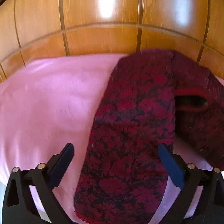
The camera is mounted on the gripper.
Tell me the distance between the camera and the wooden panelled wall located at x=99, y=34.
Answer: 46.0 cm
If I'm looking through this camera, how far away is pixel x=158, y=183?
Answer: 8.7 cm
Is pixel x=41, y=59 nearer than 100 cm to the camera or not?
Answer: yes
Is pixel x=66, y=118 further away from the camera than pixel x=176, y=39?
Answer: no
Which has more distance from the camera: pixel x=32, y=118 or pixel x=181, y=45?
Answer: pixel x=181, y=45
